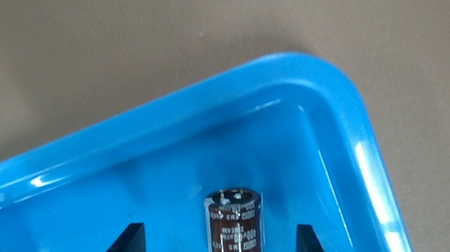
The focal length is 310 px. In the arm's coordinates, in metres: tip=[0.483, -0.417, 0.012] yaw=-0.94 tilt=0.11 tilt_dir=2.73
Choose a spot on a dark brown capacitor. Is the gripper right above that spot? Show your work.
Dark brown capacitor: at (236, 237)
Spot straight below the gripper: (219, 245)
Error right in the picture ≈ 0.010 m
Error up in the picture ≈ 0.010 m
Picture right, in the arm's axes = (cos(yaw), sin(yaw)) = (cos(-0.94), sin(-0.94)) = (0.590, -0.808)
Picture up, in the arm's axes = (-sin(yaw), cos(yaw)) = (0.808, 0.590)
Move = error right * picture right + error up * picture up = 0.010 * (0.590, -0.808) + 0.010 * (0.808, 0.590) = (0.014, -0.002) m
Target = tip + move = (0.483, -0.417) + (0.014, -0.002) = (0.497, -0.419) m
Distance to move = sqrt(0.014^2 + (-0.002)^2) = 0.014 m
Lined up (within 0.02 m)? 0.014 < 0.02, so yes
